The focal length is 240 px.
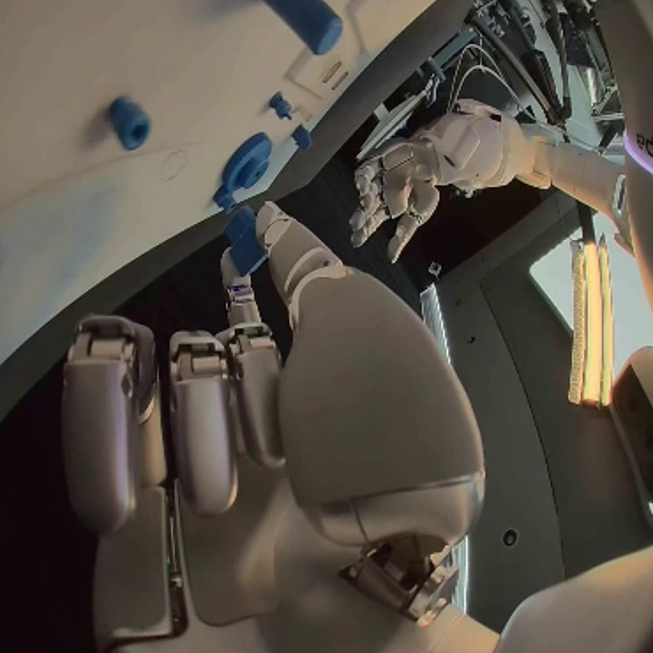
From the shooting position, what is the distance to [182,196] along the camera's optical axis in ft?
0.543

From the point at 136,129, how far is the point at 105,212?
0.250 feet

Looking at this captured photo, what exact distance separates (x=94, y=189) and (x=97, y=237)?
0.039 m

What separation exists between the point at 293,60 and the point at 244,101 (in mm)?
48

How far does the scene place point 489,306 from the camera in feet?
7.110

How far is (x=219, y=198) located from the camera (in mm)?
216

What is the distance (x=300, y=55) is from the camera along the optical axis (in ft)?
0.440

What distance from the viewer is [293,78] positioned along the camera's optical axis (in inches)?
5.79

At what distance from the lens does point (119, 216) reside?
10.9 centimetres

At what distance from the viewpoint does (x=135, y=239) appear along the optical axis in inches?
5.70

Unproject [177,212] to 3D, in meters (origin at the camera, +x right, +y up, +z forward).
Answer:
(-0.134, 0.083, 0.178)

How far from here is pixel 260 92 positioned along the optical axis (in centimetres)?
13.8

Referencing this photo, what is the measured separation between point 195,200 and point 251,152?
6.6 centimetres

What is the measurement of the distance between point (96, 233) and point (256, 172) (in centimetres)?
15.7

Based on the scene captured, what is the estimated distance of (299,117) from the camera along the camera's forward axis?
0.764ft

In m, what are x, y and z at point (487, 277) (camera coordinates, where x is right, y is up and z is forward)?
(1.911, 0.424, 2.451)

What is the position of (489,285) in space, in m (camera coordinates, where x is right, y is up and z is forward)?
(1.858, 0.345, 2.357)

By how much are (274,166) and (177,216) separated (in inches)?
7.17
